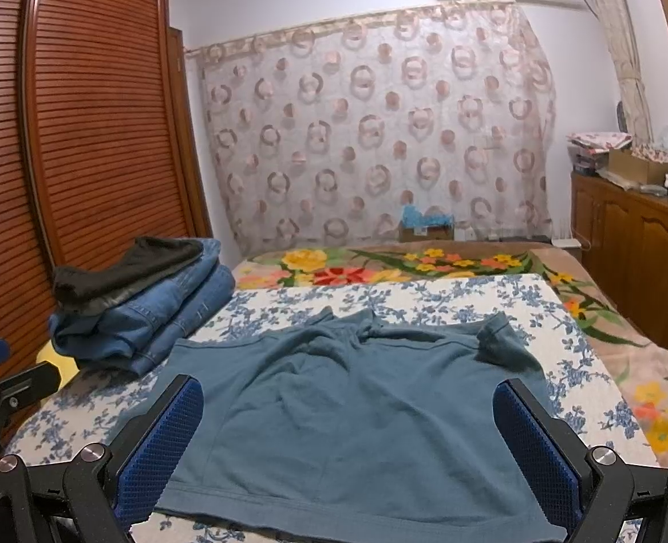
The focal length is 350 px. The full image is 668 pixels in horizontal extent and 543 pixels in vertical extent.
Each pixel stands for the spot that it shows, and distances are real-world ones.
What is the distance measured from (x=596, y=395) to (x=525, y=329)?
137mm

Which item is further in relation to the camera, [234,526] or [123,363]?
[123,363]

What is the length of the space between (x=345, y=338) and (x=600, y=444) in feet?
0.975

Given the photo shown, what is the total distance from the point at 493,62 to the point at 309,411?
2.189 m

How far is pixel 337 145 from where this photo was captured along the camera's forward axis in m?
2.117

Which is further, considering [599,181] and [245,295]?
[599,181]

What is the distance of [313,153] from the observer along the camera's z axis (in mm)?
2163

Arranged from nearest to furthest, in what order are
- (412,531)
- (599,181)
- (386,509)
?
(412,531)
(386,509)
(599,181)

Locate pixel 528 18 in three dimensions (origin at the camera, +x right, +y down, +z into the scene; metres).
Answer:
(1.188, -1.593, 1.532)

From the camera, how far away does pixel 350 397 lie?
12.70 inches

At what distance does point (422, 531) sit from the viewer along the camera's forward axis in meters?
0.180

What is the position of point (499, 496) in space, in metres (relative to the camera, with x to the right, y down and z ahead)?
(0.114, 0.156, 0.188)

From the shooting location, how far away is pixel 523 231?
1.992 metres

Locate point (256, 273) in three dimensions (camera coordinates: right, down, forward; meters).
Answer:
(-0.330, 0.008, 1.474)

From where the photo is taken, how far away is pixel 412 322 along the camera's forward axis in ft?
1.445

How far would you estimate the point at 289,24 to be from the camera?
1.881 m

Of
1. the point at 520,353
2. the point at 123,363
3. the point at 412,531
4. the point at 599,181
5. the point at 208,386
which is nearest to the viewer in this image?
the point at 412,531

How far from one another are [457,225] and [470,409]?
1.996m

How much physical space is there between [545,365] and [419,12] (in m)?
2.195

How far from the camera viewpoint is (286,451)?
0.891 ft

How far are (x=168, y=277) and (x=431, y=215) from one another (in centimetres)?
187.0

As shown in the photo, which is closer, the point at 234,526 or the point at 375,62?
the point at 234,526

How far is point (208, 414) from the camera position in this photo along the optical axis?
32.0 centimetres
